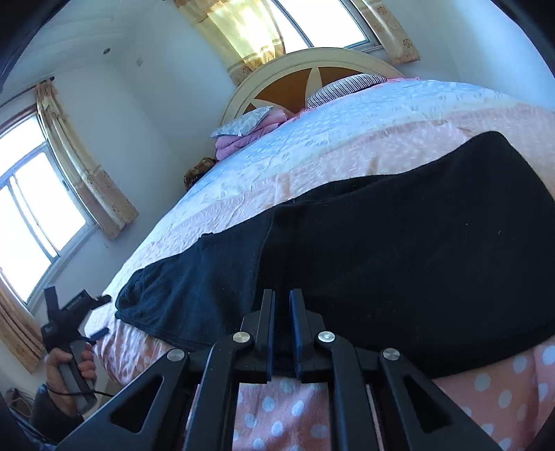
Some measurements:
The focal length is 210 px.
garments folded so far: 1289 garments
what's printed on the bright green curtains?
the curtains are beige, not green
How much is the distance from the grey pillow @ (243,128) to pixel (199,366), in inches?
58.3 inches or so.
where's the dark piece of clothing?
it's laid out on top of the bed.
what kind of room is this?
it looks like a bedroom with sloped walls and windows.
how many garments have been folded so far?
1289 garments have been folded so far.
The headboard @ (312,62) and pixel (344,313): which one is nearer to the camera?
Pretty sure it's pixel (344,313).
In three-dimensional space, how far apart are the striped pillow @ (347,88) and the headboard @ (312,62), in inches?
Roughly 18.4 inches.
